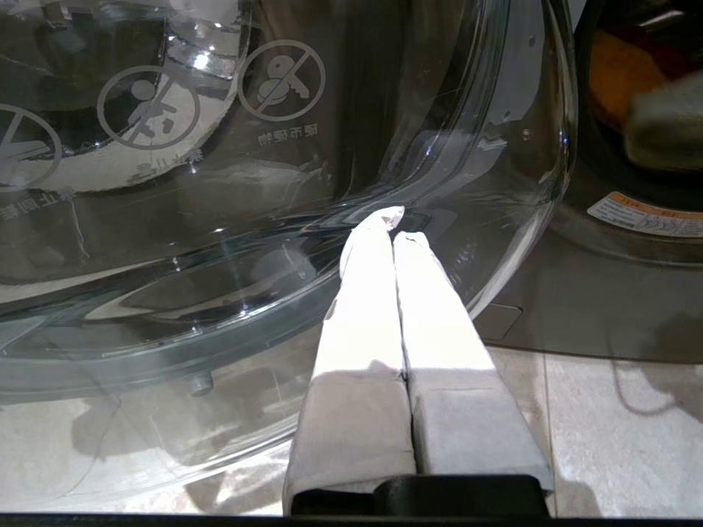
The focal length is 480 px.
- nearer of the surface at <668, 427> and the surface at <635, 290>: surface at <635, 290>
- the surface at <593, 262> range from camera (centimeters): 57
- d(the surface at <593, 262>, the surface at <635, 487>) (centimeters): 37
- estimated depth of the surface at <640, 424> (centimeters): 74
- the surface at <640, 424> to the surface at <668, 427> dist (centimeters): 4
